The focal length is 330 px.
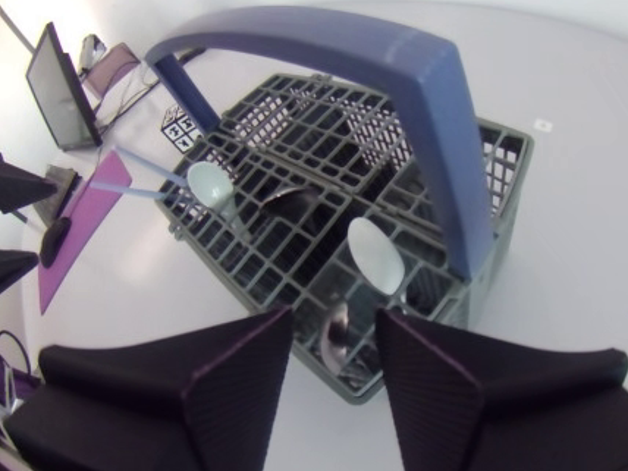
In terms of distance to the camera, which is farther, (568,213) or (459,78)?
(568,213)

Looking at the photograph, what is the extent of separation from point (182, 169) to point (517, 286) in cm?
26.6

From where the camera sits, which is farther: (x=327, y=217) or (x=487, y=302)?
(x=487, y=302)

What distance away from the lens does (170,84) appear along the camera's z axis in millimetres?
202

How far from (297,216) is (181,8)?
130.6cm

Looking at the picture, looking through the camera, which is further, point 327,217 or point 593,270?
point 593,270

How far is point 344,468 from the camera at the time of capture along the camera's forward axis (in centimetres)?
19.8

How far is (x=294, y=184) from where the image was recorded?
0.181 metres

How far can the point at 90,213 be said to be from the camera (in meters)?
0.572

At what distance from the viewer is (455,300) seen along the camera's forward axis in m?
0.115

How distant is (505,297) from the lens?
21.1cm

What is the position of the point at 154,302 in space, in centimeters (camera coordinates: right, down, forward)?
(-19.0, 8.0, 36.1)

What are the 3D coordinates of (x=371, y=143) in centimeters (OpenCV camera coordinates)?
(3.2, -5.1, 17.9)

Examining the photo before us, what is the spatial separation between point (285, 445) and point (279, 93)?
274 millimetres

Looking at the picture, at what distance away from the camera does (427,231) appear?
133 millimetres

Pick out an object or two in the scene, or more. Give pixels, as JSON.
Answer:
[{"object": "metal utensil", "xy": [339, 330]}]

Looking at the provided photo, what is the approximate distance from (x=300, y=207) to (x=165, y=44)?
0.117 meters

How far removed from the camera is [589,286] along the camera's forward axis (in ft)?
0.598
